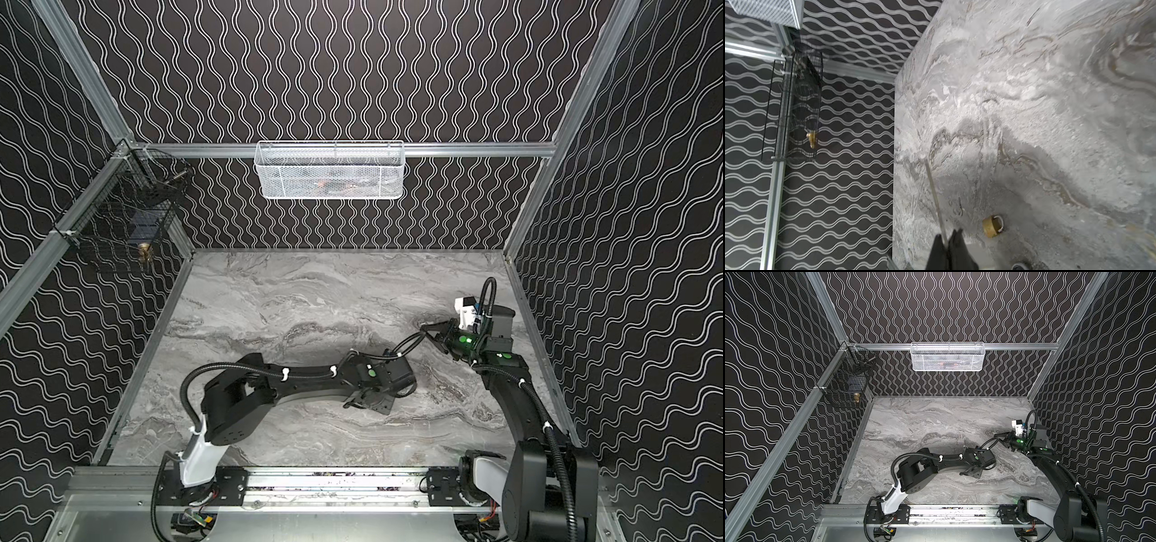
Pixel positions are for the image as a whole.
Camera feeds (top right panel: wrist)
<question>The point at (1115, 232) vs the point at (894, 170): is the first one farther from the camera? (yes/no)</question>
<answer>No.</answer>
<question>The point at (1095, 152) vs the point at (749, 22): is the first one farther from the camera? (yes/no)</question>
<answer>No.</answer>
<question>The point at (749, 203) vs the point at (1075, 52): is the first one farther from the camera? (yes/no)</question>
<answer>Yes.</answer>
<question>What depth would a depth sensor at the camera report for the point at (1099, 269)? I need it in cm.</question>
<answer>17.2 cm.</answer>
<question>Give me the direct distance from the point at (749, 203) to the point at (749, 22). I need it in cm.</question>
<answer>52.9 cm.</answer>
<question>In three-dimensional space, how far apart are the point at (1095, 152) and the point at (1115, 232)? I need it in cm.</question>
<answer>6.5 cm.</answer>
